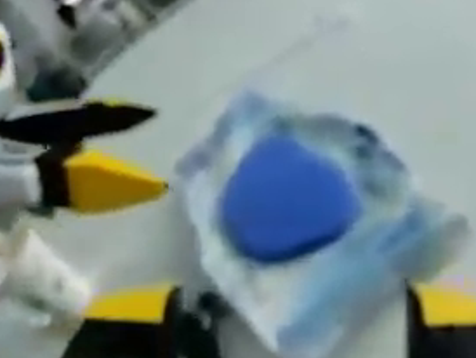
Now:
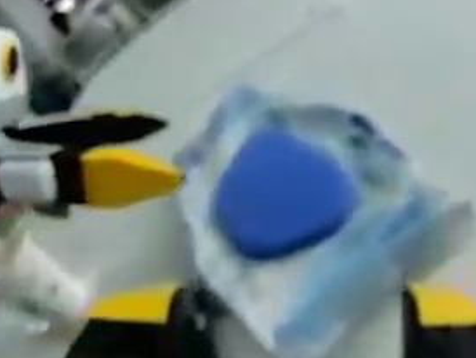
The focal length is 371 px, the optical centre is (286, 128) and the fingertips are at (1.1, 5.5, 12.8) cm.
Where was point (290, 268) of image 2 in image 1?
[293, 272]
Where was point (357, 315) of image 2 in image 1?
[356, 319]
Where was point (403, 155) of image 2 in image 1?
[405, 168]
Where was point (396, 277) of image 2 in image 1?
[396, 284]
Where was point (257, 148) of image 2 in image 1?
[263, 155]
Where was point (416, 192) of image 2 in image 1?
[415, 205]
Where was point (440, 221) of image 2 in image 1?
[438, 233]
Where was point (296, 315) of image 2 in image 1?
[298, 318]
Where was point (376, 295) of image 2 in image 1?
[376, 300]
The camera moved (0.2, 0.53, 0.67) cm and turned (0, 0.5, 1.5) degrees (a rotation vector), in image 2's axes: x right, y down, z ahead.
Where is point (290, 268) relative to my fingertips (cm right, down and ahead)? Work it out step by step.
Match in image 1: (293, 272)
Lens distortion: small
With the camera's turn undone = (293, 272) rotated by (0, -0.5, -1.5) degrees = (294, 272)
Parallax in x = 294 - 290 = 4 px, too small to triangulate
Depth by eye ≈ 17.5 cm
Right of the camera ≈ 0.2 cm
Down from the camera ≈ 6.9 cm
From the fingertips = (right, down, depth) - fingertips = (0.2, 6.9, 17.5) - (1.1, 5.5, 12.8) = (-0.9, 1.4, 4.7) cm
Would the fingertips close on that exact spot? no
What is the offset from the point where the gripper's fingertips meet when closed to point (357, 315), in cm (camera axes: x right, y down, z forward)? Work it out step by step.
Match in image 1: (356, 319)
Lens distortion: too large to triangulate
Depth by eye ≈ 13.4 cm
Right of the camera ≈ 2.8 cm
Down from the camera ≈ 7.5 cm
From the fingertips = (right, down, depth) - fingertips = (2.8, 7.5, 13.4) - (1.1, 5.5, 12.8) = (1.7, 2.0, 0.6) cm
Would the fingertips close on that exact spot? no
